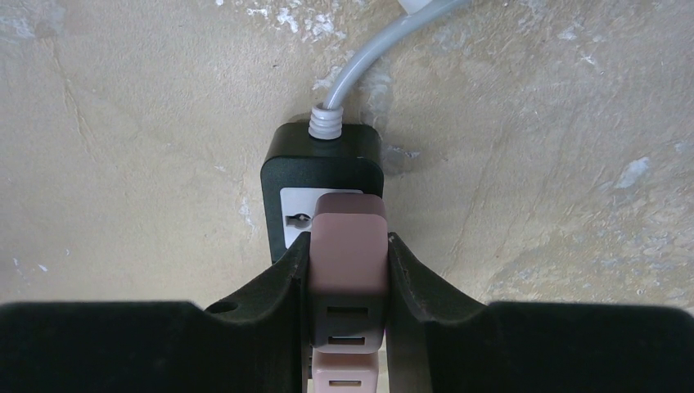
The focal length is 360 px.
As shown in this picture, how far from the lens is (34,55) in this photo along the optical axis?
16.5cm

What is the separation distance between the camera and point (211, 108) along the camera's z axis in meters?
0.166

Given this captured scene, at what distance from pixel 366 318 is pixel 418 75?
9.6cm

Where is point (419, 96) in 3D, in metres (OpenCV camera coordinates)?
(0.027, -0.044, 0.148)

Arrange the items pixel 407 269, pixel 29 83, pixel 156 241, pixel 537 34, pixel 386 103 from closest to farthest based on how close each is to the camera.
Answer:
pixel 407 269
pixel 537 34
pixel 386 103
pixel 29 83
pixel 156 241

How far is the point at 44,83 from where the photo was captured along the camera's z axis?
17.2cm

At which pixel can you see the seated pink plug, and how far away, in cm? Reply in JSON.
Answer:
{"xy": [348, 221], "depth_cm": 12.2}

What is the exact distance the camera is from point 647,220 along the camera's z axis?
16.4 centimetres

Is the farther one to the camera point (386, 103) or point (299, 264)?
point (386, 103)

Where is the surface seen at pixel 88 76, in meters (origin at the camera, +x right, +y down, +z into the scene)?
(-0.126, -0.060, 0.167)

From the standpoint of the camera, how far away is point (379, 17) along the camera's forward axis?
0.438ft

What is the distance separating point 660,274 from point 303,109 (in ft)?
0.648

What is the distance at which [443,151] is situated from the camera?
160mm

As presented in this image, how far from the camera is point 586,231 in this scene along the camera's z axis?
0.565ft

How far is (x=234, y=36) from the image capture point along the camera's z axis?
146 millimetres

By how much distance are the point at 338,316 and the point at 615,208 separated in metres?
0.140

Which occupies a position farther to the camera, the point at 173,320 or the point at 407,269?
the point at 407,269

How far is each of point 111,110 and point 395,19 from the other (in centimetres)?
14.5
